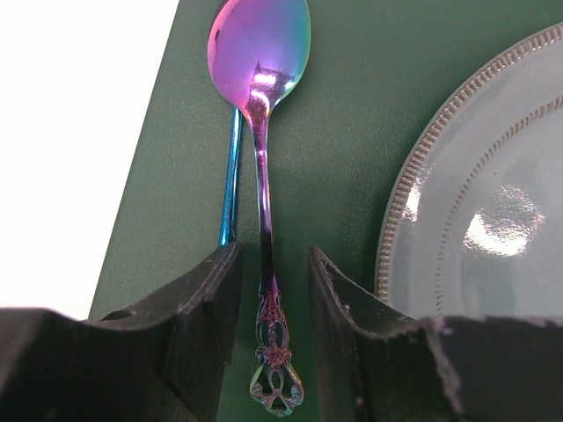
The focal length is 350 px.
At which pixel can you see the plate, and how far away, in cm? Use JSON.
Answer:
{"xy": [493, 220], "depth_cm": 15.0}

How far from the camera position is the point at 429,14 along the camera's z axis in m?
0.153

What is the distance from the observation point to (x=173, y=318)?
7.0cm

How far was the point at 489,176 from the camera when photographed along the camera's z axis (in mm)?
148

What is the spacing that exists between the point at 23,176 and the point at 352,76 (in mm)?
161

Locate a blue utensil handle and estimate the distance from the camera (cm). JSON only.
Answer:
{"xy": [230, 176], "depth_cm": 15.6}

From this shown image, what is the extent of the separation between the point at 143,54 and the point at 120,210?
0.073 meters

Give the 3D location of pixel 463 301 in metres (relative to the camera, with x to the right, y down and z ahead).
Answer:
(0.079, 0.038, 0.152)

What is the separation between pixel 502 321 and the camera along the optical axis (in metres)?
0.033

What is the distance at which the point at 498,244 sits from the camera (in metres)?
0.151

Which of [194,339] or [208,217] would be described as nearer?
[194,339]

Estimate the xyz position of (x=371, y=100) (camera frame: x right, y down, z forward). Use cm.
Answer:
(3.9, -5.2, 15.6)

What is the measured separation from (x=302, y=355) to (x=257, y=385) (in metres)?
0.025

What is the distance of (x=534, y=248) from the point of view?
151mm

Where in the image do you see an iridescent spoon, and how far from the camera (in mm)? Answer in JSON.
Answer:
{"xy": [261, 176], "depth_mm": 151}

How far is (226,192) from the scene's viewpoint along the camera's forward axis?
157 mm

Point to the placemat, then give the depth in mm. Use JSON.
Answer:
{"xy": [352, 132], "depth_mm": 157}

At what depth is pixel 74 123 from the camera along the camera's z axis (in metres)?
0.160

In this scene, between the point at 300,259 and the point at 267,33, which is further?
the point at 300,259

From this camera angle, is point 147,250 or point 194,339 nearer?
point 194,339

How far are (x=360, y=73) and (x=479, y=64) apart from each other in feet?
0.177
